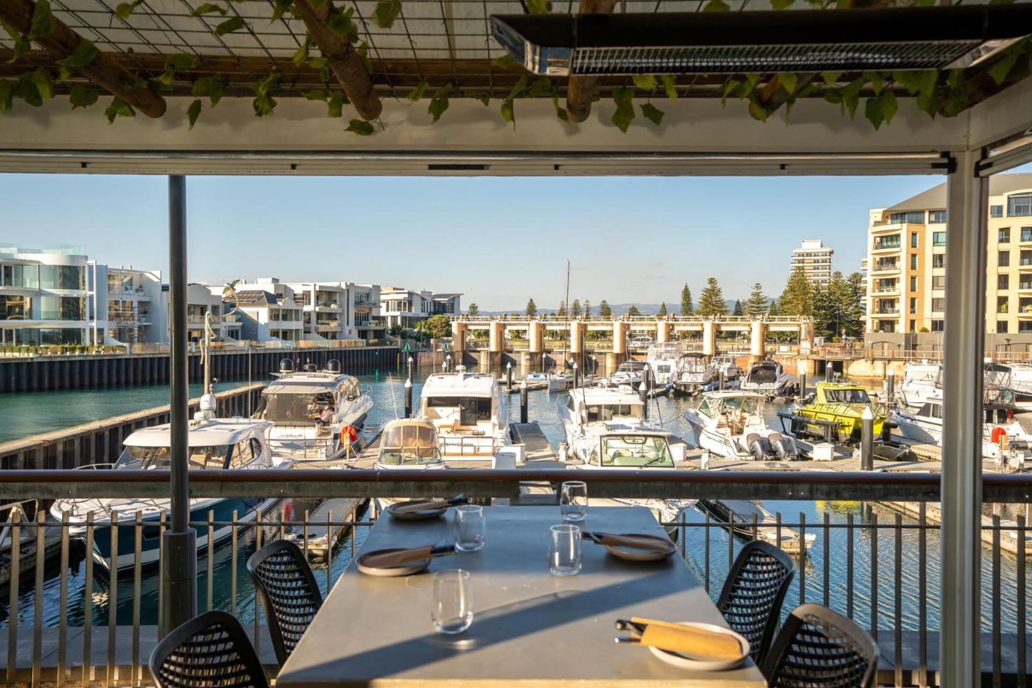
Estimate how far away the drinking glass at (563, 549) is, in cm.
168.0
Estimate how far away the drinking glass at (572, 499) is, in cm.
207.4
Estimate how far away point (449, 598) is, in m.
1.33
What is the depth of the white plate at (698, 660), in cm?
120.7
